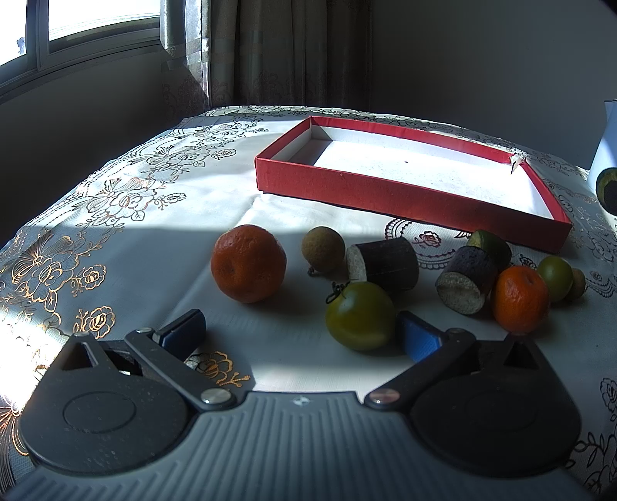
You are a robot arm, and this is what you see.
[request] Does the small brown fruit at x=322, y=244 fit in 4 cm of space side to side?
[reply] Yep.
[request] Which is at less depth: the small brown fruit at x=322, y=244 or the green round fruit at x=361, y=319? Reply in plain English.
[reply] Of the small brown fruit at x=322, y=244 and the green round fruit at x=361, y=319, nearest the camera position is the green round fruit.
